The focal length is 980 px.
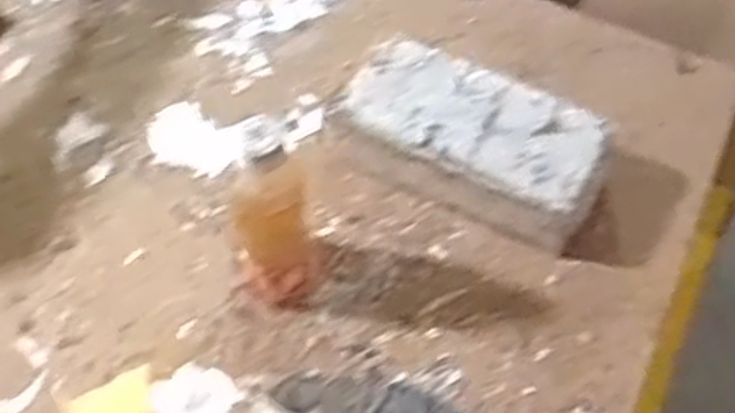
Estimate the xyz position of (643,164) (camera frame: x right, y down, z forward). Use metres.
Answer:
(0.234, -0.035, 0.812)

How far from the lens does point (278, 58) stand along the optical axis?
0.859 meters

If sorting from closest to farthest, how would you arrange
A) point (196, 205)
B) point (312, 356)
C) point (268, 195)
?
point (268, 195) < point (312, 356) < point (196, 205)

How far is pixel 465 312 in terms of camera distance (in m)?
0.724

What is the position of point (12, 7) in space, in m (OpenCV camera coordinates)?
(-0.327, -0.184, 0.917)

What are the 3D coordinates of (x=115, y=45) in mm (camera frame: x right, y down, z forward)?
(-219, -141, 862)

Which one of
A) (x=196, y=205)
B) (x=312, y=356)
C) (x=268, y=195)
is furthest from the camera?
(x=196, y=205)

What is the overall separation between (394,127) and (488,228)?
0.111 metres

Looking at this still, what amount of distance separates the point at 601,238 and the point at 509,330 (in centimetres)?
10.7

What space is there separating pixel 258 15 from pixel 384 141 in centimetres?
22.3

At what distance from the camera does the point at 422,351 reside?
2.328 feet

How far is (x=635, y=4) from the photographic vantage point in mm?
2479

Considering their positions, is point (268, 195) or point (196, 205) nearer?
point (268, 195)

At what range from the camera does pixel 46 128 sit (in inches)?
32.26

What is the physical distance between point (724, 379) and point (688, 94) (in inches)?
41.83

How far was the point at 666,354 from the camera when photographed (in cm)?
174.0

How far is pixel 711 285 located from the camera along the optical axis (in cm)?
178.8

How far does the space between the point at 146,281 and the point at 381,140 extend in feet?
0.673

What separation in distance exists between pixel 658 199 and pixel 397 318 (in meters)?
0.254

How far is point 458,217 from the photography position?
77.1 centimetres

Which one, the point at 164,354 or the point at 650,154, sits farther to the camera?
the point at 650,154

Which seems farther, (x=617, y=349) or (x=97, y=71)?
(x=97, y=71)

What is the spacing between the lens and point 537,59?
2.854 feet
